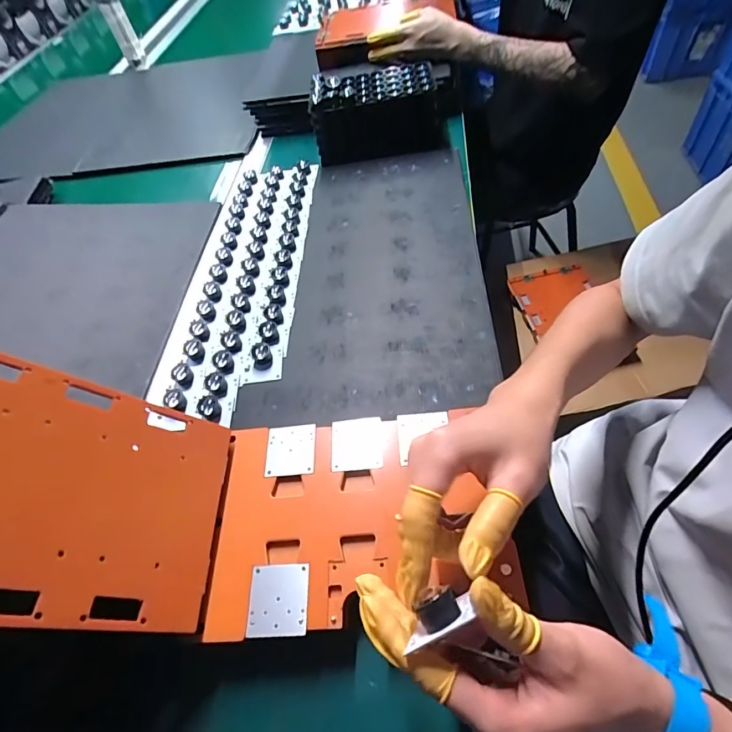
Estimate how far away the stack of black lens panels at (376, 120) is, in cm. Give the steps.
Endpoints: (311, 121), (438, 103)
True size ≈ 21.1 cm
Size in the image = √((438 - 311)² + (121 - 103)²) = 128 px
Focal length ≈ 430 px
Depth = focal length × true size / size in the image = 430 × 21.1 / 128 = 70.9 cm
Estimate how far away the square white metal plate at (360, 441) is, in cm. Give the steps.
Endpoints: (358, 418), (358, 471)
True size ≈ 4.7 cm
Size in the image = 471 - 418 = 53 px
Depth = focal length × true size / size in the image = 430 × 4.7 / 53 = 38.1 cm
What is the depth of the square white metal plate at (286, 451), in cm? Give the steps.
Endpoints: (289, 426), (289, 477)
True size ≈ 4.6 cm
Size in the image = 477 - 426 = 51 px
Depth = focal length × true size / size in the image = 430 × 4.6 / 51 = 38.8 cm
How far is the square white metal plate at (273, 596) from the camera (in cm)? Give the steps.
Endpoints: (276, 564), (276, 638)
True size ≈ 5.5 cm
Size in the image = 638 - 564 = 74 px
Depth = focal length × true size / size in the image = 430 × 5.5 / 74 = 32.0 cm
